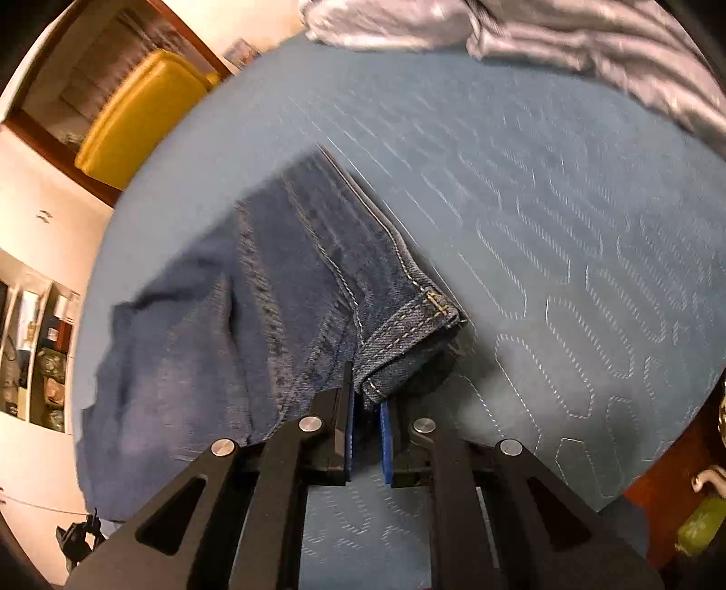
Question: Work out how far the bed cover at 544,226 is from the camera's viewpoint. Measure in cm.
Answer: 14.4

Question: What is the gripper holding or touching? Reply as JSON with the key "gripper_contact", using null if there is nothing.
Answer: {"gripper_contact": "hemmed end of a dark blue denim garment"}

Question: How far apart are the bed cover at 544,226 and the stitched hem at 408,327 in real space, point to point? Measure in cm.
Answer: 11.6

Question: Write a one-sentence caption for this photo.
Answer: A black gripper reaches for a piece of dark denim clothing lying on a blue stitched cover.

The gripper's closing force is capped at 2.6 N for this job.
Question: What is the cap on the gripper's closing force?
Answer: 2.6 N

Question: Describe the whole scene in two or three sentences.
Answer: A dark blue denim garment lies on a blue surface with wavy stitched lines, and a black two-fingered gripper is at its hemmed end. Shiny, silvery fabric is bunched up at the top right. In the background are a yellow object, white cabinet-like furniture and open shelves filled with small items.

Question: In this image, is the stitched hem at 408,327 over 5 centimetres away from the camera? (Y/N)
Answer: Y

